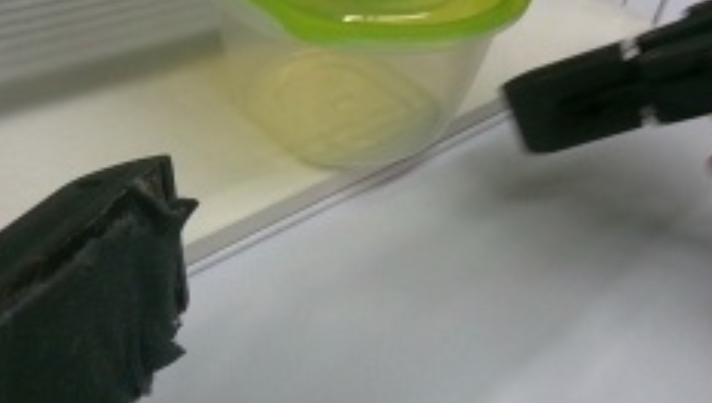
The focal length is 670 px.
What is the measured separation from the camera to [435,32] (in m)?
0.18

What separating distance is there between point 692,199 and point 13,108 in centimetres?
24.9

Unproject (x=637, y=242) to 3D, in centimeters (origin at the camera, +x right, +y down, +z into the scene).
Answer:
(10.3, 1.5, 23.4)

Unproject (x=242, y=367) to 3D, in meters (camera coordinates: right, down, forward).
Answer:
(-0.029, 0.044, 0.185)

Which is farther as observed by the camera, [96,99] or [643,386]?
[96,99]

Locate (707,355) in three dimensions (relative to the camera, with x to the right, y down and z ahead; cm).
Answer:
(11.2, 4.9, 20.1)

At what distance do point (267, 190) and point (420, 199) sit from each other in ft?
0.18

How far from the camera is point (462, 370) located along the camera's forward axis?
19.0 cm

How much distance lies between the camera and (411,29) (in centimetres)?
17.5

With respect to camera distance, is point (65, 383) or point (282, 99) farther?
point (282, 99)

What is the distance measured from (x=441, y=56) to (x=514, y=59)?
0.386 feet

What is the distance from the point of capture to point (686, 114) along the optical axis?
0.17m

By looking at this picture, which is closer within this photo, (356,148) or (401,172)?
(356,148)

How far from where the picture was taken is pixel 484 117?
0.889ft

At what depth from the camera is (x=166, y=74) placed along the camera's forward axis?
0.818 feet

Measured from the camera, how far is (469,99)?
0.27 meters

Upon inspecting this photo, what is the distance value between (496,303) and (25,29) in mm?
198

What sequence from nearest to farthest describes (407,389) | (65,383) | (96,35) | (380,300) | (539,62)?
(65,383), (407,389), (380,300), (96,35), (539,62)

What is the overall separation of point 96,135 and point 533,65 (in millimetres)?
179

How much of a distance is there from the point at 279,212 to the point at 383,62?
0.06 meters

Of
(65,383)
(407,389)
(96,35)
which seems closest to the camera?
(65,383)

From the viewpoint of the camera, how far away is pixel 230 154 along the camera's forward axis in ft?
0.73

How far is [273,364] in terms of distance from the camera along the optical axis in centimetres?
18.6
